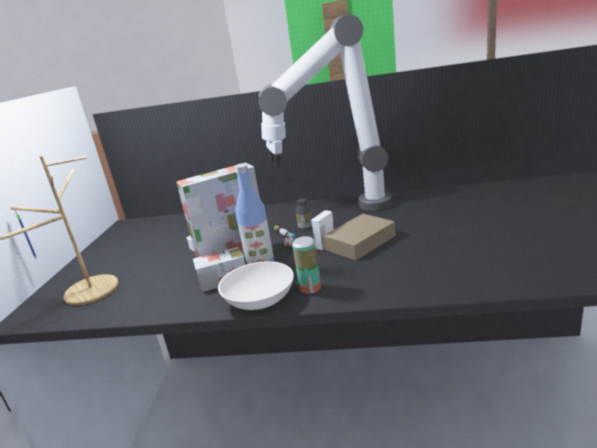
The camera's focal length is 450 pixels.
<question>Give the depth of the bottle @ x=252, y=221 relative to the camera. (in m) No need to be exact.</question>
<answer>1.1 m</answer>
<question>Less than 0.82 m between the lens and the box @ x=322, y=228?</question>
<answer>no</answer>
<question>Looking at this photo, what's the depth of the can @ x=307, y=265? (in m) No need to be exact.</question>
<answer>1.0 m</answer>
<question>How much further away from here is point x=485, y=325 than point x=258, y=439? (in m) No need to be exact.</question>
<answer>0.3 m</answer>
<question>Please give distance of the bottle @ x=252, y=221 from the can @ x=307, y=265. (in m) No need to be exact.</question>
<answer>0.2 m</answer>
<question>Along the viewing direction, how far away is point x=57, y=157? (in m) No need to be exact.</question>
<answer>1.5 m</answer>
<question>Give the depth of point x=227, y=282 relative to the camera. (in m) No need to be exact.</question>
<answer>1.1 m</answer>
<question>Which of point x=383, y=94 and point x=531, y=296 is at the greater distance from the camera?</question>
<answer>point x=383, y=94</answer>
